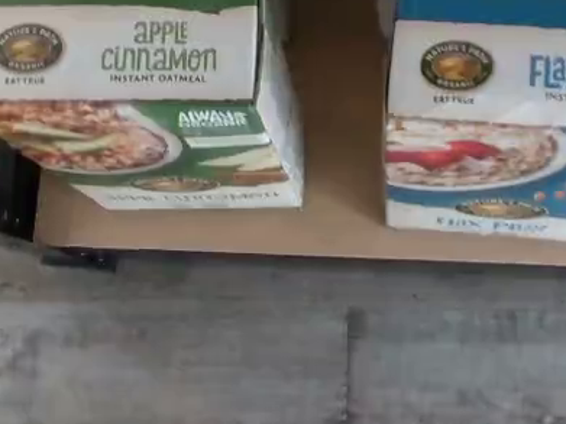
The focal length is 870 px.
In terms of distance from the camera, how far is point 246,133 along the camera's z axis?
387 millimetres

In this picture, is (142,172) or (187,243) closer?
(142,172)

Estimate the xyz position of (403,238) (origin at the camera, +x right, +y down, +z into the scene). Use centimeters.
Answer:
(7.5, 1.6, 54.3)

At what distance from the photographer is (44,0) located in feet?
1.24

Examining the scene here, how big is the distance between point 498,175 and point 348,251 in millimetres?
159

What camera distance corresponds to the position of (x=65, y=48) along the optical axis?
37.2 cm

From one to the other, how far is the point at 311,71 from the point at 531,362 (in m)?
0.25

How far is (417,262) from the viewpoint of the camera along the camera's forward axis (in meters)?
0.62

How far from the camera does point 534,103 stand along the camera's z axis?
1.118 ft

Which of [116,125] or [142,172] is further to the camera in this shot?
[142,172]

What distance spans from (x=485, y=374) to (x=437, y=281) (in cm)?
7.1

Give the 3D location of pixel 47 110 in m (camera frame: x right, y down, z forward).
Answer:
(-0.098, -0.042, 0.369)

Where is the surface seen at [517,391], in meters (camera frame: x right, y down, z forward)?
(0.161, 0.123, 0.593)

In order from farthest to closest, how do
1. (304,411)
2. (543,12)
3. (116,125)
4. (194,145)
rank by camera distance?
(304,411) > (194,145) > (116,125) > (543,12)

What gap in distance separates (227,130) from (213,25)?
0.150 feet

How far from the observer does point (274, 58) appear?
396 mm

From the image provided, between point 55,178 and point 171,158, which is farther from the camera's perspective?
point 55,178

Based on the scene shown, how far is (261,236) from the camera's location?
21.82 inches

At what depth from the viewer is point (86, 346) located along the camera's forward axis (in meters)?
0.64

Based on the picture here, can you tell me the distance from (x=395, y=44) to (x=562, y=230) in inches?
7.63

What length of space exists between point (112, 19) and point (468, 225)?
0.765 ft

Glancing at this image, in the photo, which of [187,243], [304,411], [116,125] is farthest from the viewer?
[304,411]

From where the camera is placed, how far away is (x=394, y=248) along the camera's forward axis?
543mm
